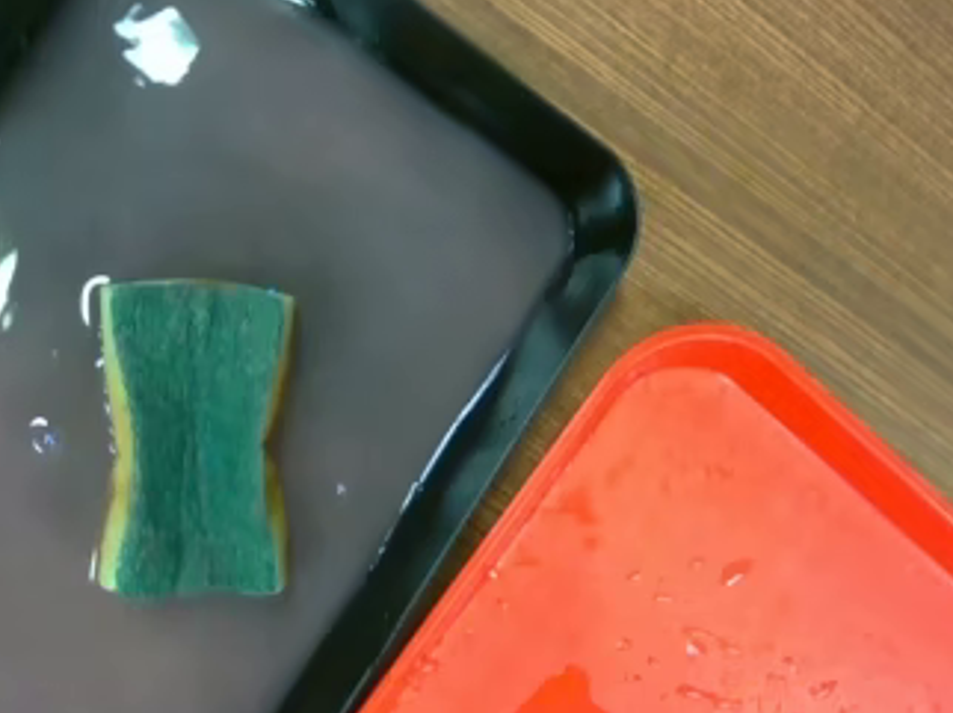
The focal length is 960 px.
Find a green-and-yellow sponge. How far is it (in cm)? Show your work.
Pixel: (199, 335)
Edges: (193, 593), (197, 283)
Size in pixels = √((197 − 193)² + (593 − 283)²) = 310 px
Real size ≈ 8.9 cm
Depth = focal length × real size / size in pixels = 960 × 8.9 / 310 = 27.6 cm
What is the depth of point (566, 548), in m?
0.331
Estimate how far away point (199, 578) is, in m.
0.279
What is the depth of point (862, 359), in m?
0.354
